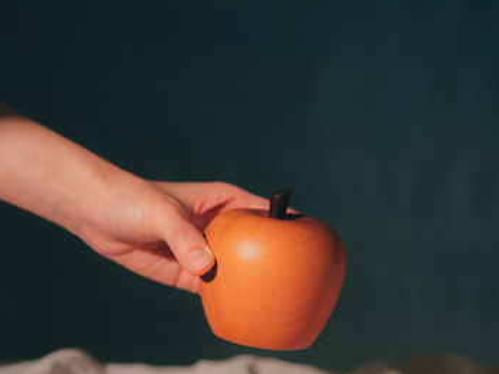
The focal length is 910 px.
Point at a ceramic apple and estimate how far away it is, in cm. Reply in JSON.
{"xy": [271, 276], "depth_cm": 55.0}
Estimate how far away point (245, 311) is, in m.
0.567
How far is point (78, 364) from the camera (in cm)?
77.9
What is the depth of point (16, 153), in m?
0.706
